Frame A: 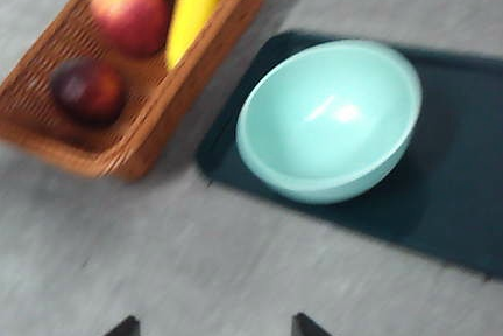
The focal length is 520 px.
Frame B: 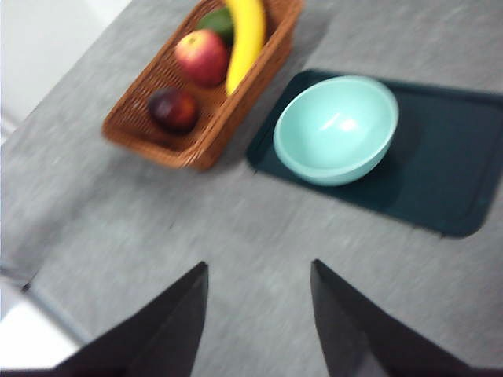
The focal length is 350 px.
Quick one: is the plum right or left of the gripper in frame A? left
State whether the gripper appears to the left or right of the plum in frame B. right
